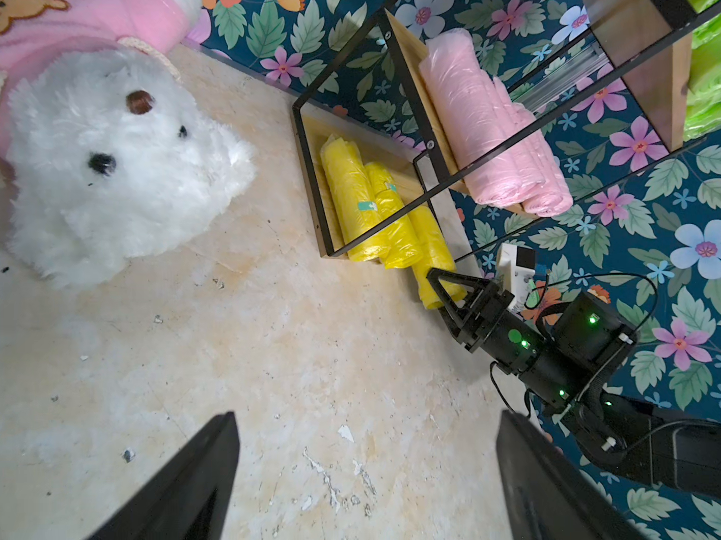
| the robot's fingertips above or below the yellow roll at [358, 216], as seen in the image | below |
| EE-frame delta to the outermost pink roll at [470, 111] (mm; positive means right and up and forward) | [87, 44, 262] |
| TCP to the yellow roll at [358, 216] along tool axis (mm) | 304 |
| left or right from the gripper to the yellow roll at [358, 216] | left |
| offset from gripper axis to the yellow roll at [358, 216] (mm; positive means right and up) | [-19, -72] |
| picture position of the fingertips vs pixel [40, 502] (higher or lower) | higher |
